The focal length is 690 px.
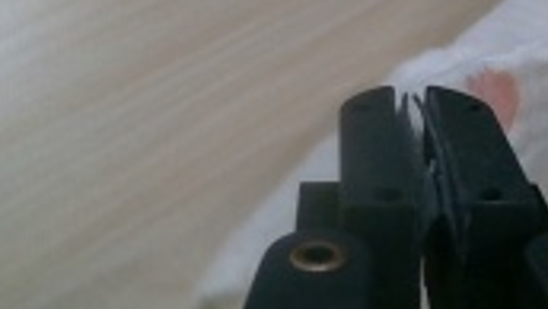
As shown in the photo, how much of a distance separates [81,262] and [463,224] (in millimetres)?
157

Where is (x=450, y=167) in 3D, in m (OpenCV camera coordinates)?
(0.022, 0.002, 0.083)

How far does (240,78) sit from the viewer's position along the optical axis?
10.62 inches

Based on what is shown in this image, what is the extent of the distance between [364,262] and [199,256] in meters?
0.150

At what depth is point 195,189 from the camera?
0.232 meters

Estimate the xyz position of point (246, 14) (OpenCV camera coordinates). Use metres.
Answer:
(-0.011, -0.061, 0.296)

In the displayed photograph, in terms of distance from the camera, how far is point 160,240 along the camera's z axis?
21.8 cm

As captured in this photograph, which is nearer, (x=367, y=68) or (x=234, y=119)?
(x=234, y=119)

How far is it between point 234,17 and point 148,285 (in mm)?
131

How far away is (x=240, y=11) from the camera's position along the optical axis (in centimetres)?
29.7

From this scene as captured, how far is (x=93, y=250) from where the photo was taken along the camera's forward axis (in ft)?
0.701

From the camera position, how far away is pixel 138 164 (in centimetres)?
23.6

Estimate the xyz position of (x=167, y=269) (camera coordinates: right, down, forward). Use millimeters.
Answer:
(-31, 34, 212)

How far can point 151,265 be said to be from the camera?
8.34 inches

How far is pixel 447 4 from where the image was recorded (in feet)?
1.050

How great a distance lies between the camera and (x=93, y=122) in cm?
24.6

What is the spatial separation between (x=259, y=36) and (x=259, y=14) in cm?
1.5

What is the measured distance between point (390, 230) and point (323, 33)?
0.738ft

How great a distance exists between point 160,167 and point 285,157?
43 mm
